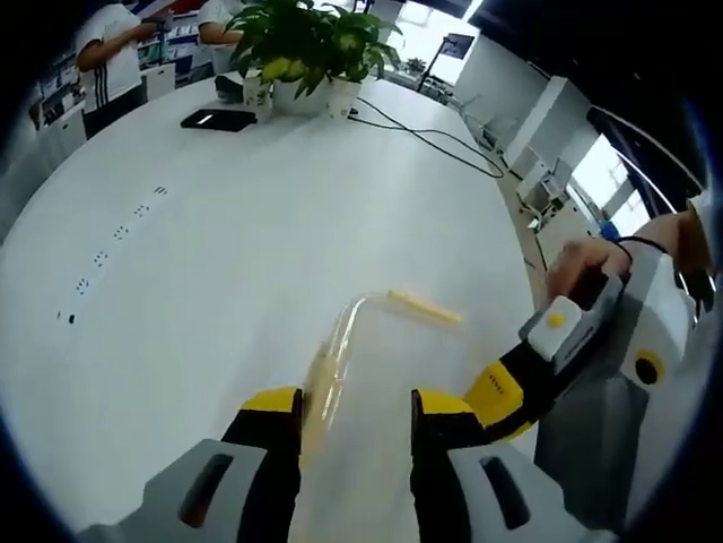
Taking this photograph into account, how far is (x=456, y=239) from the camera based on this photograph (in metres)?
0.343

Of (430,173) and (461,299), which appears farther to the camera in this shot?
(430,173)

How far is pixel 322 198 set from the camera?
0.300 metres

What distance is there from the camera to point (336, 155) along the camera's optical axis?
0.372 m

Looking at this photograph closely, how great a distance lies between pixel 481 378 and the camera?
10.7 cm

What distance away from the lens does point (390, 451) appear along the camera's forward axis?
16.4cm

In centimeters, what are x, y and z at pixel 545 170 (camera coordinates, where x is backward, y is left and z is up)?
(-248.4, -283.1, 166.1)

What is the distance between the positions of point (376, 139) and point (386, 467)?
559 mm

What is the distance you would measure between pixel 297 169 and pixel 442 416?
13.74 inches

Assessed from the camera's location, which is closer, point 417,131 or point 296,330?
point 296,330

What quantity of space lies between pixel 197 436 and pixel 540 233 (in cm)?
352.3

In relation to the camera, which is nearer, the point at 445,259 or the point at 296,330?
the point at 296,330

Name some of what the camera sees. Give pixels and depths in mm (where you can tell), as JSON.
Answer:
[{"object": "big white oval table", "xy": [260, 226], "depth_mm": 246}, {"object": "clear plastic container", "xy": [362, 339]}, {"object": "black cable", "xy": [435, 141]}]

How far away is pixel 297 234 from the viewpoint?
0.840 ft

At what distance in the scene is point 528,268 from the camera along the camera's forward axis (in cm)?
206.1

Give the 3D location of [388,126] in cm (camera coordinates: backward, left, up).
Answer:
(-54.3, -8.2, 41.4)

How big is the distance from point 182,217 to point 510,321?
0.450 meters

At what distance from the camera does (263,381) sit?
168 mm
